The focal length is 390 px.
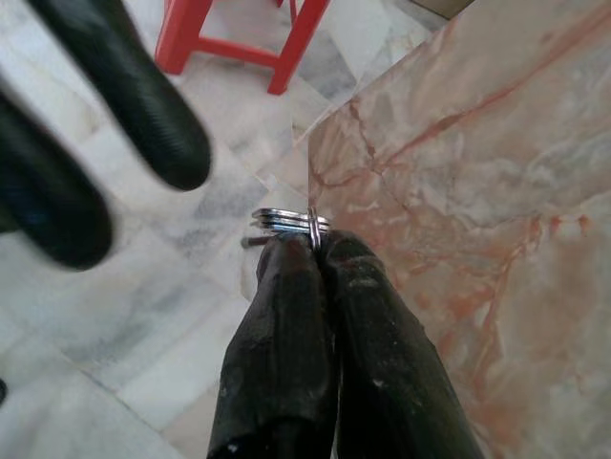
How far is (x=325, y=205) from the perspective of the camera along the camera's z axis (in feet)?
2.324

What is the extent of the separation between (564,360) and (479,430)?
12.3cm

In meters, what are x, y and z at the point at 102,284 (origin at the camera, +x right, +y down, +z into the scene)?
(-0.405, 0.119, 0.767)

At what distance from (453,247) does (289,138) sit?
0.683 metres

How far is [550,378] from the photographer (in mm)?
350

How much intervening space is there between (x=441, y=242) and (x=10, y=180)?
45.3cm

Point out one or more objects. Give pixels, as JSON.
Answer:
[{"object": "key ring", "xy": [287, 221]}]

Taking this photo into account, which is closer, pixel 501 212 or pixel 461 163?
pixel 501 212

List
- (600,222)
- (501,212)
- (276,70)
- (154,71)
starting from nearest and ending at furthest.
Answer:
(154,71)
(600,222)
(501,212)
(276,70)

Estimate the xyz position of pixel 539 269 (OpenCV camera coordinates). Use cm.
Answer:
(22.7, 4.3, 36.9)

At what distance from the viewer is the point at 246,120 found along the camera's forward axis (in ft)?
3.274

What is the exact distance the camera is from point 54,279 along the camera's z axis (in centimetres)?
73.1

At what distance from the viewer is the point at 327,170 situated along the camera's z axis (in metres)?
0.713

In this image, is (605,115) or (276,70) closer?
(605,115)

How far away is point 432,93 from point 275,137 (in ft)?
1.879

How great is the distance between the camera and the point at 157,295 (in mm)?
811

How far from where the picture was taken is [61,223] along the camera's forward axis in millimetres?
90

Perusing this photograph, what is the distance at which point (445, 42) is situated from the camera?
1.661 feet
